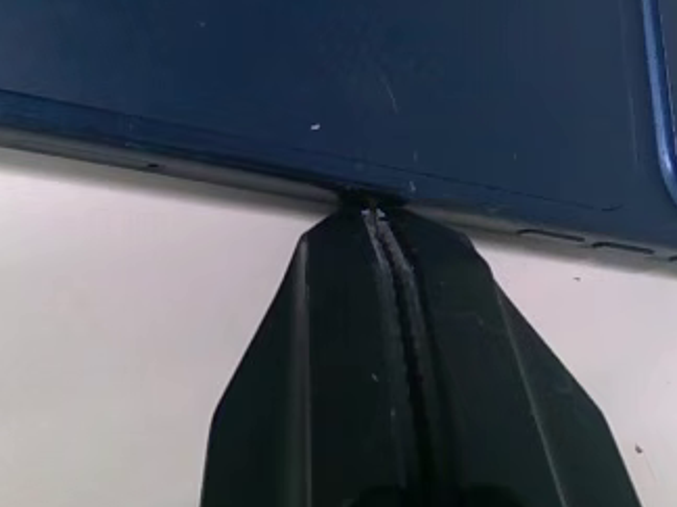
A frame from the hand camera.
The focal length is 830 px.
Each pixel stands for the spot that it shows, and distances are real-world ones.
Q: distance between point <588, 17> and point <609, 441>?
73 millimetres
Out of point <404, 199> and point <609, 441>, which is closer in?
point <609, 441>
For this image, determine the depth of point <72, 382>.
88 millimetres
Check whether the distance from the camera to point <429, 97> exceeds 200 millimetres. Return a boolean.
false
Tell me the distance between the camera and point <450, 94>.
103 millimetres
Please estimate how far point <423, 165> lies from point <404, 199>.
5 millimetres
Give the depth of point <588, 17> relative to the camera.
119 millimetres
